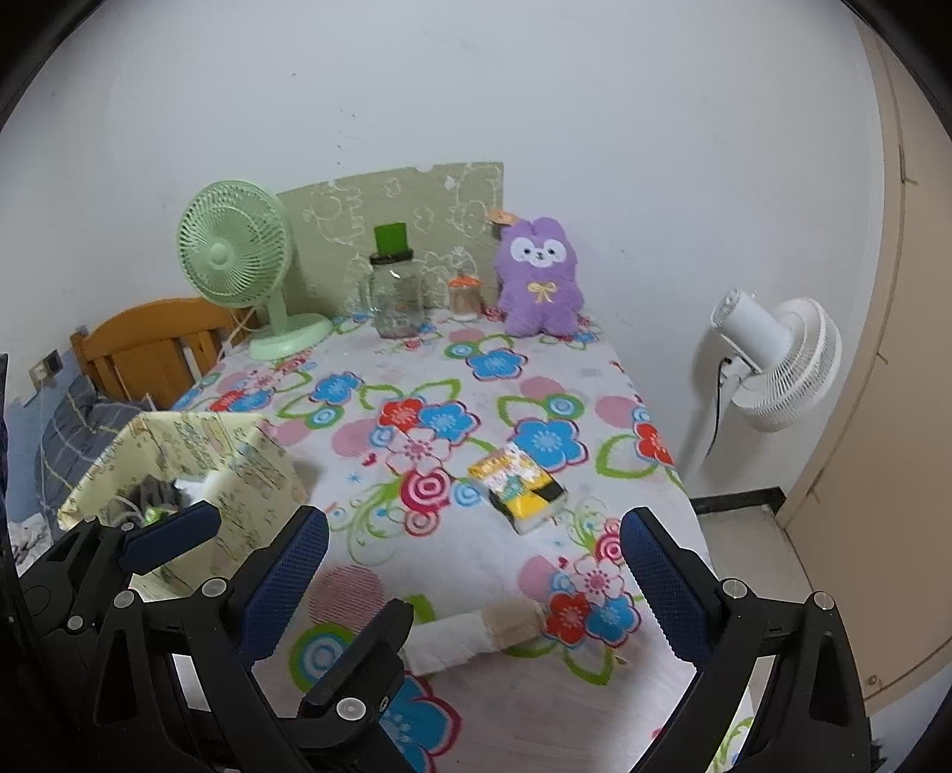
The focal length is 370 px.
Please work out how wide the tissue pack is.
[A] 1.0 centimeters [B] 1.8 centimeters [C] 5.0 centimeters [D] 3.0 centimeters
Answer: [C] 5.0 centimeters
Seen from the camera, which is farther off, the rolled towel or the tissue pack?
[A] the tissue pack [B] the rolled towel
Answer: [A] the tissue pack
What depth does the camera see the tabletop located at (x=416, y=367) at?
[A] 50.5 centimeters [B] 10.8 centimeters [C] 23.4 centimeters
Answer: [A] 50.5 centimeters
